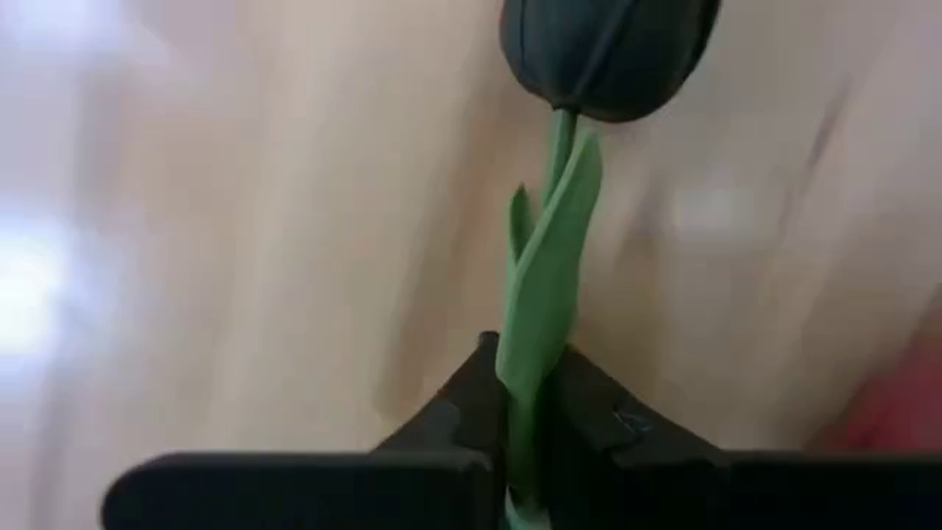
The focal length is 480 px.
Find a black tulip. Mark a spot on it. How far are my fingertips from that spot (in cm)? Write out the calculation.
Where the fingertips would meet: pixel (519, 353), depth ~ 11.0 cm
Black tulip: pixel (604, 53), depth ~ 8.0 cm
Forward = object depth - fingertip depth = 8.0 - 11.0 = -3.0 cm
Right of the fingertips ~ 1.2 cm
Down from the fingertips ~ -5.6 cm
Total distance = sqrt(forward**2 + right**2 + down**2) = sqrt((-3.0)**2 + 1.2**2 + (-5.6)**2) = 6.5 cm
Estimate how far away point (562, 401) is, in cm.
7.3
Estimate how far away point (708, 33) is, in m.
0.088
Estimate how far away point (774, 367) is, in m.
0.107
